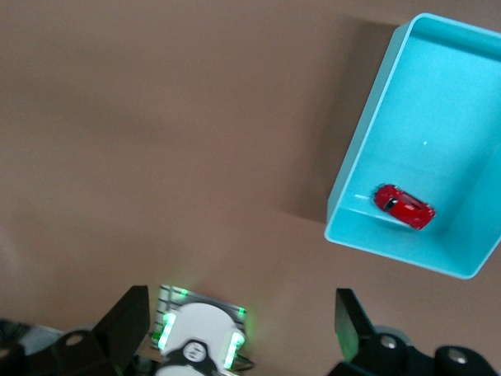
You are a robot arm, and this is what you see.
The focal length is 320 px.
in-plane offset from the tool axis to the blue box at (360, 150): 12.9 cm right / 6.8 cm up
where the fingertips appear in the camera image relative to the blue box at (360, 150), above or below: below
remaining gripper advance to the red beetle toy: 32.8 cm
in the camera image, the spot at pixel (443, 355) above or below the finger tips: below
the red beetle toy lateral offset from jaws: 22.9 cm right
